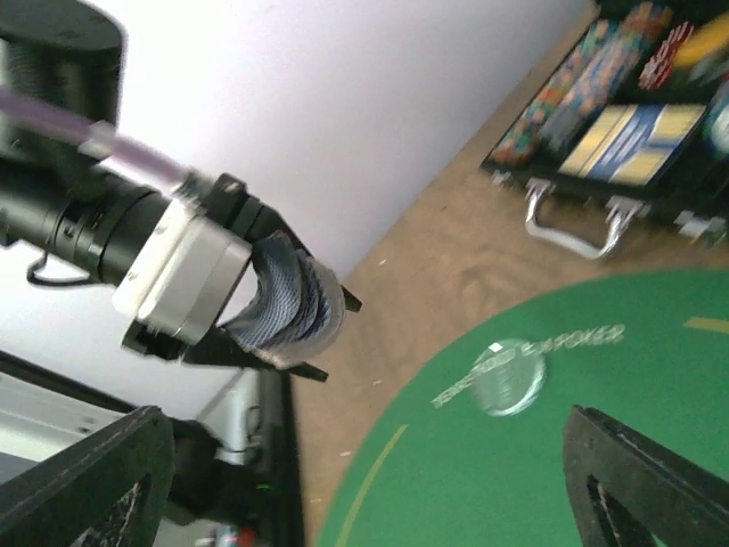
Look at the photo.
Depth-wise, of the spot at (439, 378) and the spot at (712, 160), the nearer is the spot at (712, 160).
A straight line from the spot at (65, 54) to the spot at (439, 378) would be 34.9 cm long.
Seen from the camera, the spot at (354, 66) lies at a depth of 60.7 cm.
